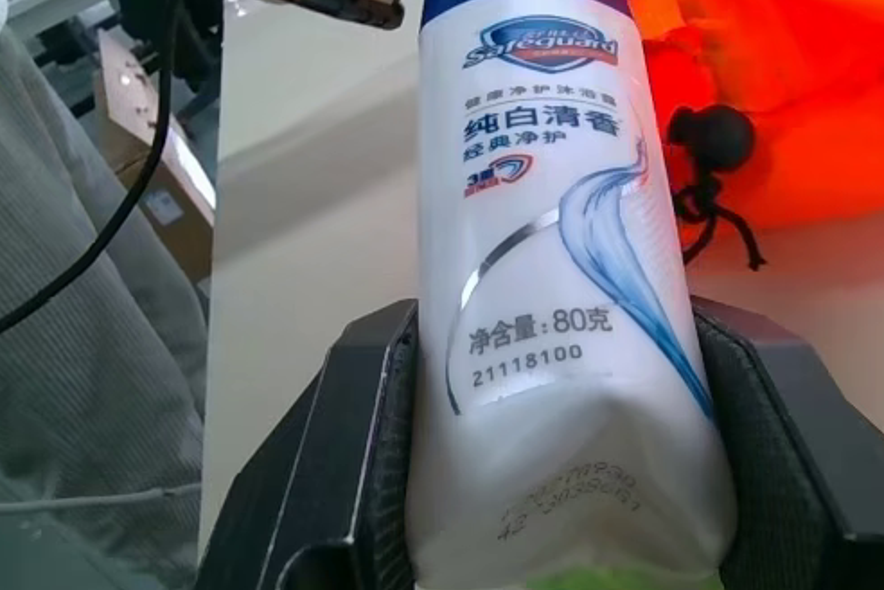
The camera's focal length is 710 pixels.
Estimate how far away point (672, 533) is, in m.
0.072
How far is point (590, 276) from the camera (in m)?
0.076
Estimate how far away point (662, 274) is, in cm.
8.1
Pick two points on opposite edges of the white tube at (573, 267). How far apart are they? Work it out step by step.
Physical size ≈ 3.2 cm
Edges: (418, 270), (681, 265)
Size in pixels = sqrt((681 - 418)^2 + (270 - 265)^2) = 263 px
